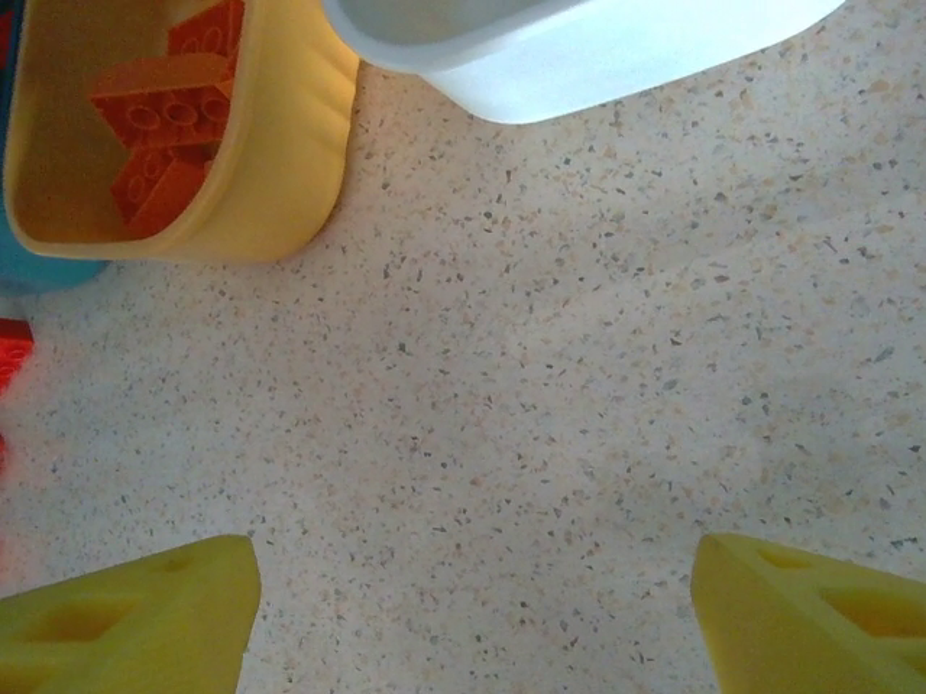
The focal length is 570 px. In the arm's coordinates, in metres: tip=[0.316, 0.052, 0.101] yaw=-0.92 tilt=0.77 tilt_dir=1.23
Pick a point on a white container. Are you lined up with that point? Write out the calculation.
White container: at (518, 61)
Spot straight below the gripper: (615, 508)
Error right in the picture ≈ -0.004 m
Error up in the picture ≈ 0.116 m
Picture right, in the arm's axes = (cos(yaw), sin(yaw)) = (cos(-0.92), sin(-0.92)) = (0.606, -0.796)
Picture up, in the arm's axes = (-sin(yaw), cos(yaw)) = (0.796, 0.606)
Move = error right × picture right + error up × picture up = -0.004 × (0.606, -0.796) + 0.116 × (0.796, 0.606) = (0.090, 0.073) m
Target = tip + move = (0.316, 0.052) + (0.090, 0.073) = (0.406, 0.125) m
Length of the move = √(0.090² + 0.073²) = 0.116 m
Lined up (within 0.02 m)? 0.116 ≥ 0.02, so no
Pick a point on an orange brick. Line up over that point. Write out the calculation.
Orange brick: at (159, 101)
Spot straight below the gripper: (615, 508)
Error right in the picture ≈ -0.175 m
Error up in the picture ≈ 0.167 m
Picture right, in the arm's axes = (cos(yaw), sin(yaw)) = (cos(-0.92), sin(-0.92)) = (0.606, -0.796)
Picture up, in the arm's axes = (-sin(yaw), cos(yaw)) = (0.796, 0.606)
Move = error right × picture right + error up × picture up = -0.175 × (0.606, -0.796) + 0.167 × (0.796, 0.606) = (0.027, 0.241) m
Target = tip + move = (0.316, 0.052) + (0.027, 0.241) = (0.343, 0.293) m
Length of the move = √(0.027² + 0.241²) = 0.243 m
Lined up already (within 0.02 m)? 0.243 ≥ 0.02, so no
